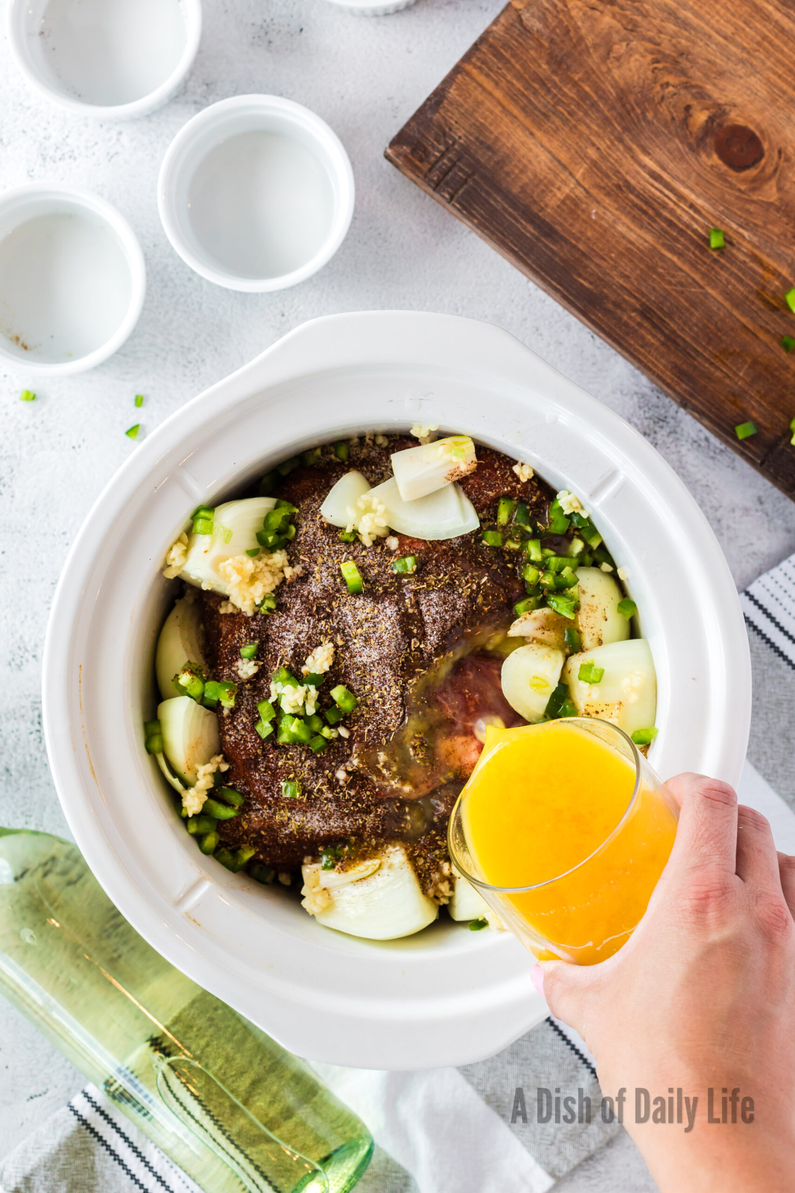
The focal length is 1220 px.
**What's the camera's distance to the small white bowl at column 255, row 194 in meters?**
roughly 0.548 m

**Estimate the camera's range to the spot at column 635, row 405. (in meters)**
roughly 0.555 m

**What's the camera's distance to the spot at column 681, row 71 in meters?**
roughly 0.516 m

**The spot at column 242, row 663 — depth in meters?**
roughly 0.478 m

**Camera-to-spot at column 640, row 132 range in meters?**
roughly 0.518 m

